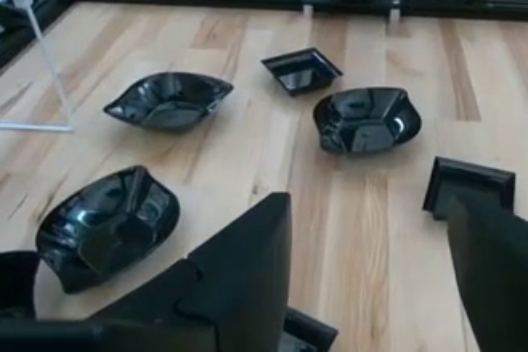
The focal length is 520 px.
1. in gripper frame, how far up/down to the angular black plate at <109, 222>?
12 centimetres down.
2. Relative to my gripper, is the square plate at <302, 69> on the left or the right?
Left.
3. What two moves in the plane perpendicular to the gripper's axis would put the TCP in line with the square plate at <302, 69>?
4 centimetres to the left, 7 centimetres down.
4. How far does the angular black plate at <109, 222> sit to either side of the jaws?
15 centimetres to the left.
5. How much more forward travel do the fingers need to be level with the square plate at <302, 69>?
41 centimetres.
